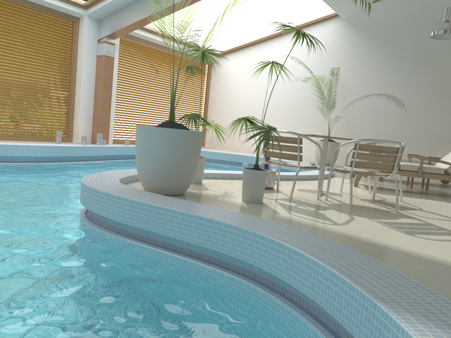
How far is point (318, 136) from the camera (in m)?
4.862
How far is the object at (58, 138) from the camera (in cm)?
827.2
